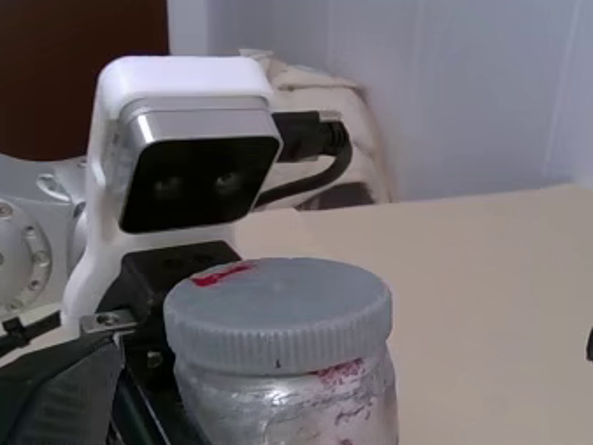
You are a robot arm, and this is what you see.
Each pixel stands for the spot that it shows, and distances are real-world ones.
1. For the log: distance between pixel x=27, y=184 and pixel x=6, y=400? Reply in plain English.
Around 20.9 cm, point to point.
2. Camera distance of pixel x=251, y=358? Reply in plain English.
It's about 12.9 cm away.
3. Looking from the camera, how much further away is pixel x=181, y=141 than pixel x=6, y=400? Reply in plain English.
10.2 cm more distance.
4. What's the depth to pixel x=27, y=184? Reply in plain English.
26.5 cm or so.
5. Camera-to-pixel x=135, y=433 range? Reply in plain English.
Looks like 15.2 cm.
